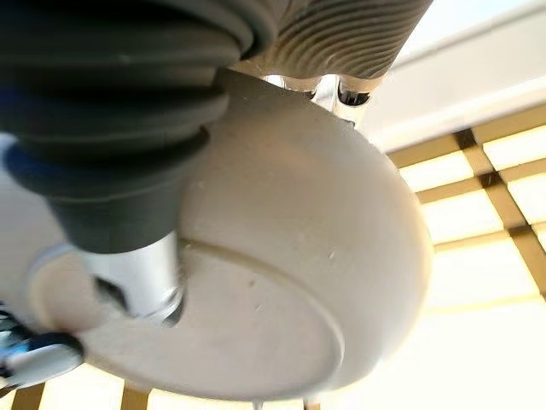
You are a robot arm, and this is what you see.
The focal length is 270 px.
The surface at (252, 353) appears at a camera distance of 0.208 m.
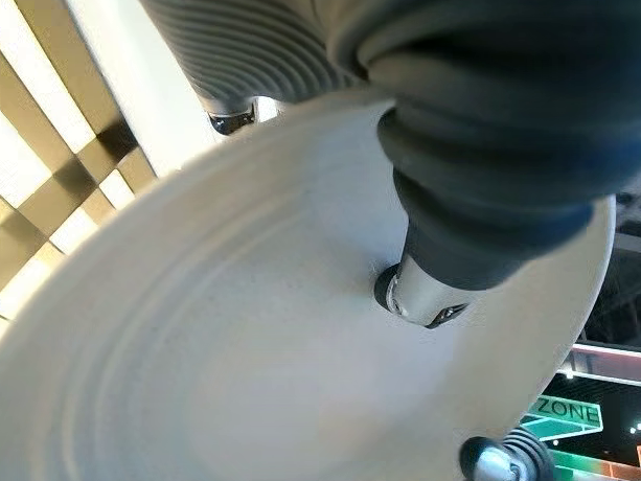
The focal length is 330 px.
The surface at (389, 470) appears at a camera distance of 0.168 m.
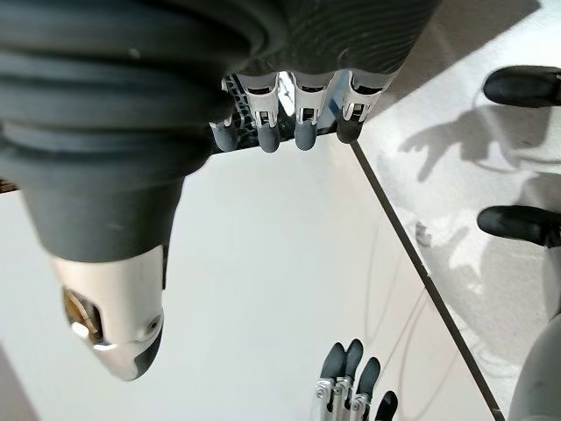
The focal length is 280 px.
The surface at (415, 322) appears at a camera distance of 0.604 m.
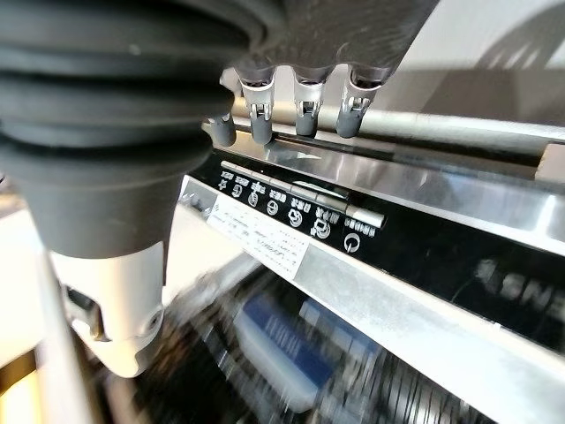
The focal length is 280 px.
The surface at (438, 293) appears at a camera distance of 0.111 m.
